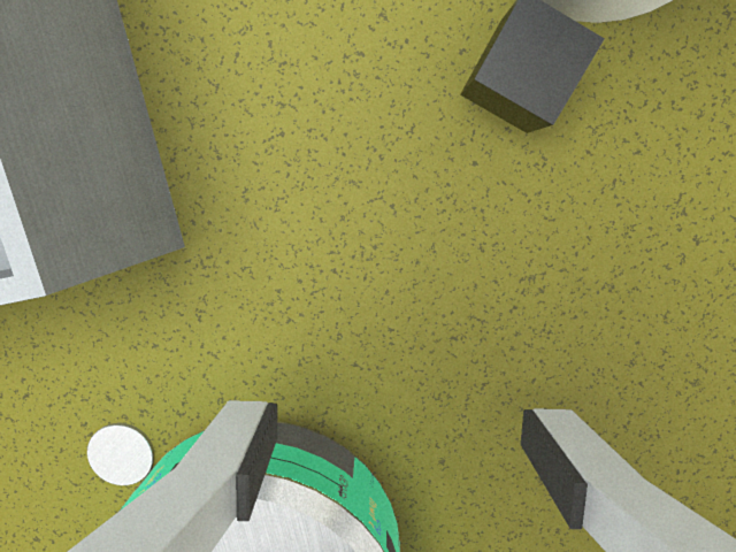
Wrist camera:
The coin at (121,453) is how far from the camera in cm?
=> 15.4 centimetres
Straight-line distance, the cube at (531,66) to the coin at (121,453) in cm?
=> 15.9 centimetres
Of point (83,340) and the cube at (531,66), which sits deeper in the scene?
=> point (83,340)
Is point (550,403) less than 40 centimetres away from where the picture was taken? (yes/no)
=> yes
